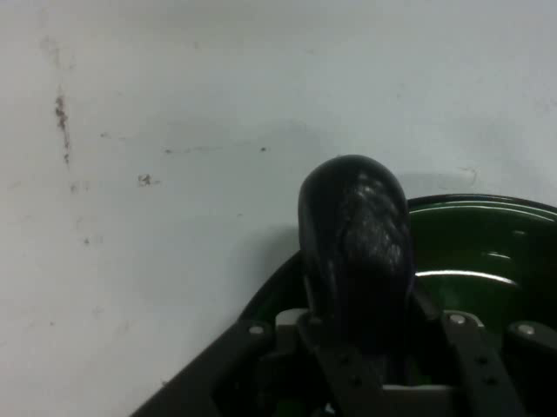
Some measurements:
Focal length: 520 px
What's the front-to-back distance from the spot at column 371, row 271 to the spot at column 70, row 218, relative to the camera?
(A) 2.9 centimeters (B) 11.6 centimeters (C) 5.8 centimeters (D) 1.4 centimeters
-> B
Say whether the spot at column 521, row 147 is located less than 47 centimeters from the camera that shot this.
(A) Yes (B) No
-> A
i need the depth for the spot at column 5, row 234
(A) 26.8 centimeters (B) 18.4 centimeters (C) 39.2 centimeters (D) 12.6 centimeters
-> A
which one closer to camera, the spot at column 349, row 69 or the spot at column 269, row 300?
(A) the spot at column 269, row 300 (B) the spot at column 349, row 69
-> A
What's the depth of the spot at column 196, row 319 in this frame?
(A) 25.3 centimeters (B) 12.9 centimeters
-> A
